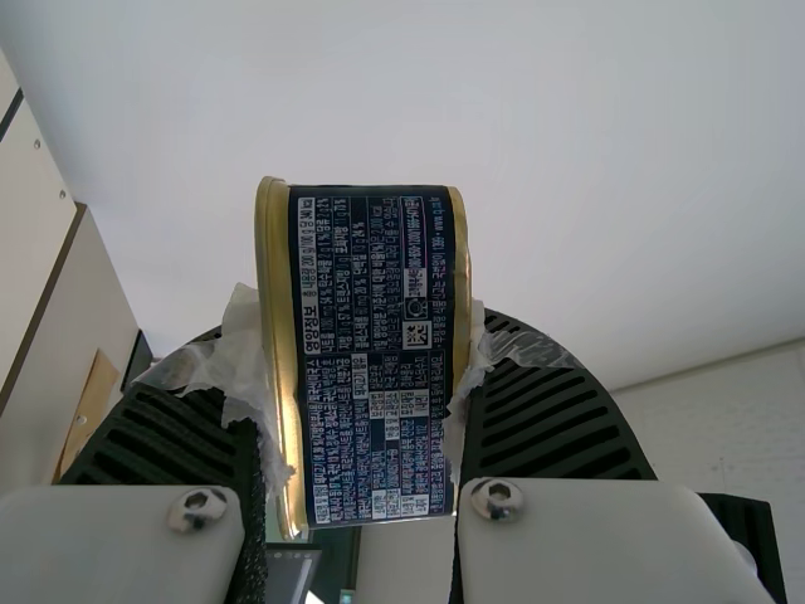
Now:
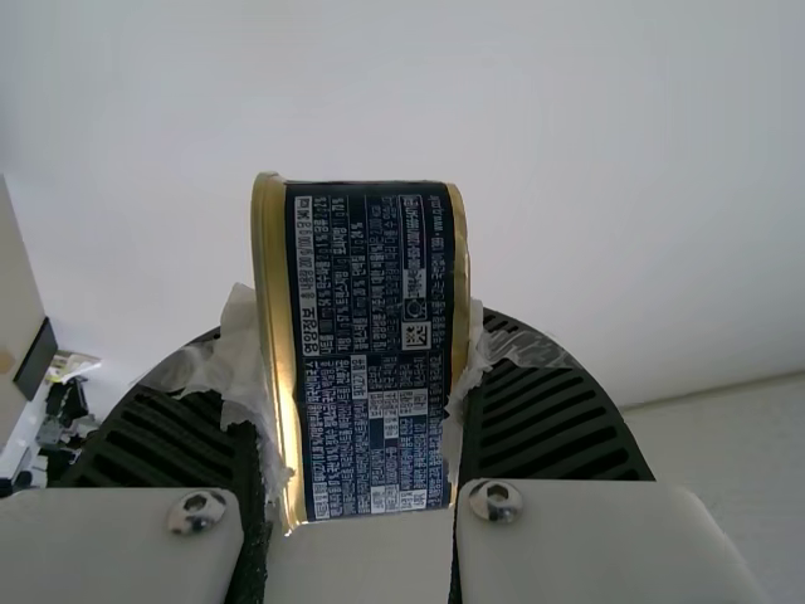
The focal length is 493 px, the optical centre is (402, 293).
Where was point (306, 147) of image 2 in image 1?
[364, 143]
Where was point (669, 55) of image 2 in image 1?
out of view
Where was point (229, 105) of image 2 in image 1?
[287, 112]
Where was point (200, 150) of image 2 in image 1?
[264, 159]
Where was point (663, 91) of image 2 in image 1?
[743, 26]
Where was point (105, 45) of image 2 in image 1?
[168, 74]
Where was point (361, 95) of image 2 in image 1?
[414, 82]
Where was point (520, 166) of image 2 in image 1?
[585, 131]
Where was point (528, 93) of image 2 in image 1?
[589, 54]
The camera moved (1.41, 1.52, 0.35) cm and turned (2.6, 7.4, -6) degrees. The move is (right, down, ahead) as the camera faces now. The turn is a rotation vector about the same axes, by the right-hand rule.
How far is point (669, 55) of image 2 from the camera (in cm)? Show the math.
Same point in image 1: out of view, so can't triangulate
Estimated depth ~ 59.1 cm
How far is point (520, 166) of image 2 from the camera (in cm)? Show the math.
Same point in image 1: (585, 131)
Lens distortion: small
Without the rotation = (585, 131) rotated by (-2.6, -7.4, 6) degrees = (528, 177)
Shift in y = 177 - 166 = 11 px
Pixels from centre = 177 - 293 = -116 px
Depth = (focal length * move down - pixels from centre * move ahead) / shift = (493 * 1.52 - (-116) * 0.35) / 11 = (749.36 - (-40.6)) / 11 = 789.96 / 11 = 71.8 cm
